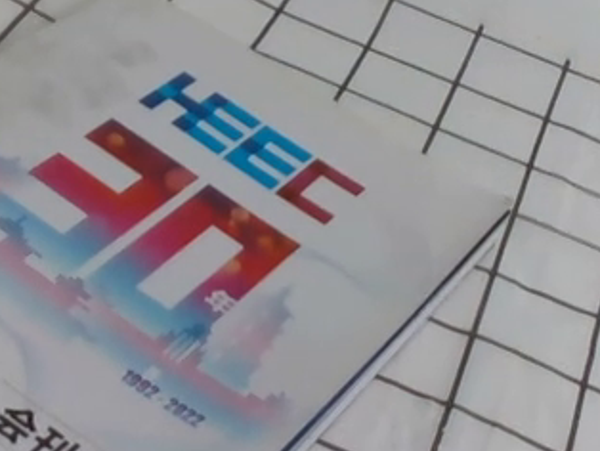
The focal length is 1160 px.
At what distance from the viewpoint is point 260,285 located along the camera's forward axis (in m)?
0.44

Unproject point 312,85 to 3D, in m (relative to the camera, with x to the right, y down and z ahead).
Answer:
(0.006, -0.065, 0.542)

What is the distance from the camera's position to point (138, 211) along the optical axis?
17.85 inches

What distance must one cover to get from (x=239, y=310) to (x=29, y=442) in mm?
97

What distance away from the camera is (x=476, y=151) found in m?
0.54

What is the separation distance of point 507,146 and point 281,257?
0.15 metres

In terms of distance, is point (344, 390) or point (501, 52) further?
point (501, 52)

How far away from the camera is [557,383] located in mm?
449

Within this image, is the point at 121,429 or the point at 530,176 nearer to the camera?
the point at 121,429

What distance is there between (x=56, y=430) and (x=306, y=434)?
0.278 ft

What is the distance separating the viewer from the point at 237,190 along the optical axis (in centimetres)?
47.6

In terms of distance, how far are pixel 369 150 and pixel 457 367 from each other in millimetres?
119

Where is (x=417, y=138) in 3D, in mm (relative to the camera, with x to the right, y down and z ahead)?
(54, -40, 533)

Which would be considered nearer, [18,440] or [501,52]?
[18,440]

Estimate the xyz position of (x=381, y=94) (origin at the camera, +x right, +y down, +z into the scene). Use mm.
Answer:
(38, -61, 550)

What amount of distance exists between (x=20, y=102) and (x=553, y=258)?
233 mm

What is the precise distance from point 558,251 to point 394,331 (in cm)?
10.1

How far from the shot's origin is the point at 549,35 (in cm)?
60.1

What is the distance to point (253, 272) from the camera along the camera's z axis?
1.464 ft

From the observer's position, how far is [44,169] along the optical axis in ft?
1.50

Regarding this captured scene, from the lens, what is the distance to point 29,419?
0.38 metres
